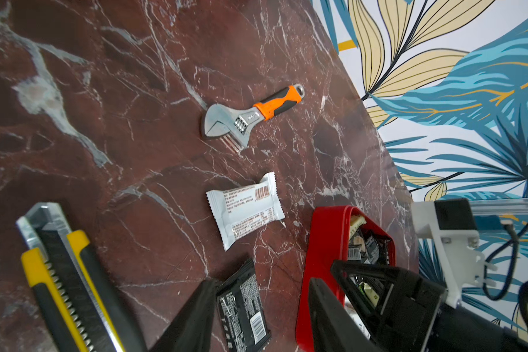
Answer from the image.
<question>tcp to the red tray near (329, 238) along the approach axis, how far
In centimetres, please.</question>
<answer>approx. 14.4 centimetres</answer>
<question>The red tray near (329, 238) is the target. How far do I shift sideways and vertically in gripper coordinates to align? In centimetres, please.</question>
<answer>9.5 centimetres right, 10.9 centimetres down</answer>
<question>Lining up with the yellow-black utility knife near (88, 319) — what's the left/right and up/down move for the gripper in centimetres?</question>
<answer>10.9 centimetres left, 4.5 centimetres down</answer>
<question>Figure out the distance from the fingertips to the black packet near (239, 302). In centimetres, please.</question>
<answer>approx. 12.0 centimetres</answer>
